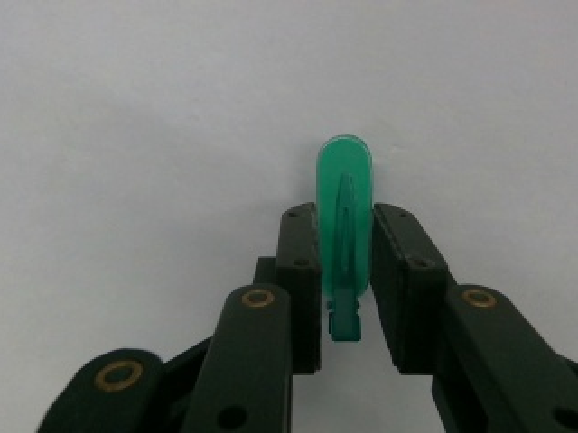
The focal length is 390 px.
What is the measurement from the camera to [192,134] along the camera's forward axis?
0.121 metres

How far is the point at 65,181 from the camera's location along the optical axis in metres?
0.126

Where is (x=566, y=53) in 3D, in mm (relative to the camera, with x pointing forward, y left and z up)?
(110, -82, 48)

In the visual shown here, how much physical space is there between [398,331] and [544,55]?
9.4 centimetres

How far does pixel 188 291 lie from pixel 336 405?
0.060 m

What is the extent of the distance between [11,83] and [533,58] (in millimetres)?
157

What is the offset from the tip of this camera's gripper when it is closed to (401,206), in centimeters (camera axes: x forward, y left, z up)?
(0.4, -1.8, 0.9)

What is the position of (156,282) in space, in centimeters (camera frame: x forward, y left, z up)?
(12.7, 4.2, -2.1)

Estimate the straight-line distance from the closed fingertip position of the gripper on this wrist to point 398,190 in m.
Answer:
0.023

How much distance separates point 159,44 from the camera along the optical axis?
0.119 m

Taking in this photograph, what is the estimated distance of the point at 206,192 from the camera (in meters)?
0.123

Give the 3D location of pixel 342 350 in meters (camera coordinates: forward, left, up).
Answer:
(0.124, -0.017, -0.043)

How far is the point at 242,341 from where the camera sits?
0.202 feet

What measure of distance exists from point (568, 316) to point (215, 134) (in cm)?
12.3

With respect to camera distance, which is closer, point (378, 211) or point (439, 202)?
point (378, 211)

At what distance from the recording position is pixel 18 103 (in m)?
0.125

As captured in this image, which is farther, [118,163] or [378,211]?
[118,163]

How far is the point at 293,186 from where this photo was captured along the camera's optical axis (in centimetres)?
12.0

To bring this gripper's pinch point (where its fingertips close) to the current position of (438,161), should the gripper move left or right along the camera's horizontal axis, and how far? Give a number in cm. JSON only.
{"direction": "right", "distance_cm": 2.9}

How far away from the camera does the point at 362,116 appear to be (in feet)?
0.381

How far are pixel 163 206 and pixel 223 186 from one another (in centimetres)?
2.0

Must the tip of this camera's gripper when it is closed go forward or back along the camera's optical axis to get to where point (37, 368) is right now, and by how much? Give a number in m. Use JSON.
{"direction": "forward", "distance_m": 0.022}

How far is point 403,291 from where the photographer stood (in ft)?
0.245

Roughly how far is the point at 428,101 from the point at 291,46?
0.144 ft
